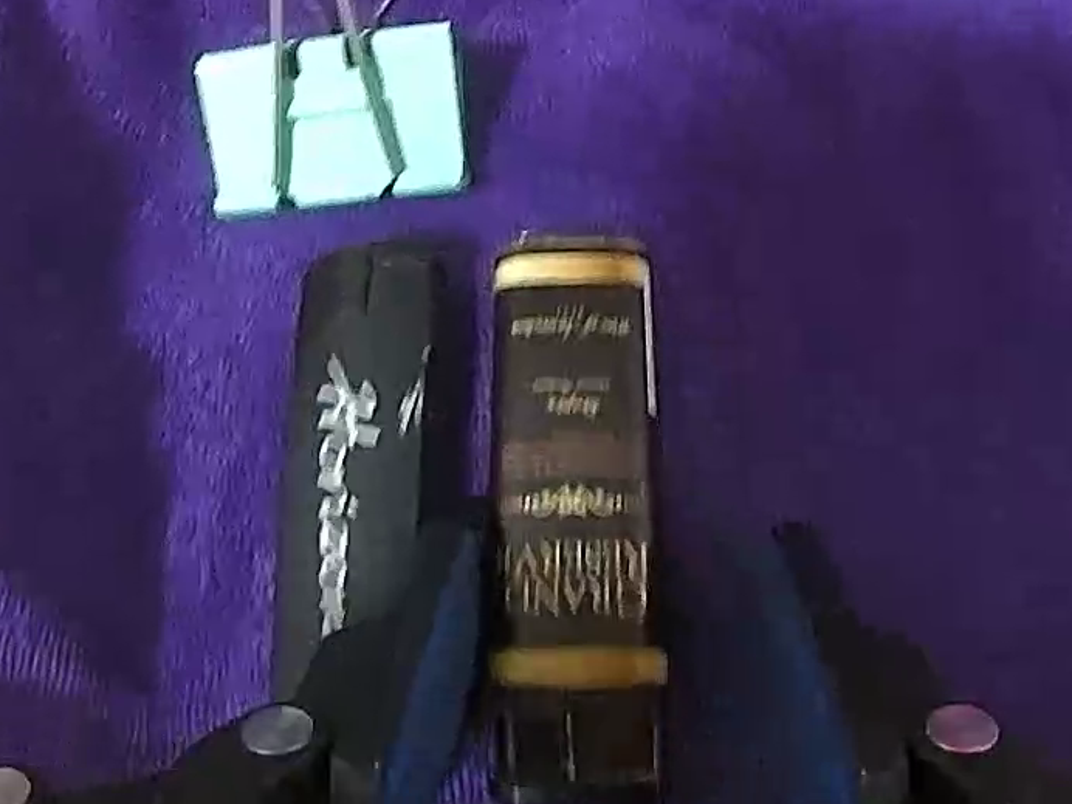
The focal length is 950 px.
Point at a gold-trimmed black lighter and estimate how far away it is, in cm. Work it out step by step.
Location: (575, 473)
Edge pixels: (493, 522), (654, 528)
Size in the image = √((654 − 493)² + (528 − 522)²) = 161 px
Physical size ≈ 2.1 cm
Depth = focal length × physical size ÷ size in the image = 950 × 2.1 ÷ 161 = 12.4 cm
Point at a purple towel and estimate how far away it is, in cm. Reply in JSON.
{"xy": [944, 194], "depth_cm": 15.4}
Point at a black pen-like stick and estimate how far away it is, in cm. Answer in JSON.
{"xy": [350, 457], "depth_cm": 12.2}
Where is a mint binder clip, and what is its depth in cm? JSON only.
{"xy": [332, 124], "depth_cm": 14.2}
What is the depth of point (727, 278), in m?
0.146
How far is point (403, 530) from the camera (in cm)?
11.8
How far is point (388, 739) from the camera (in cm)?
7.7
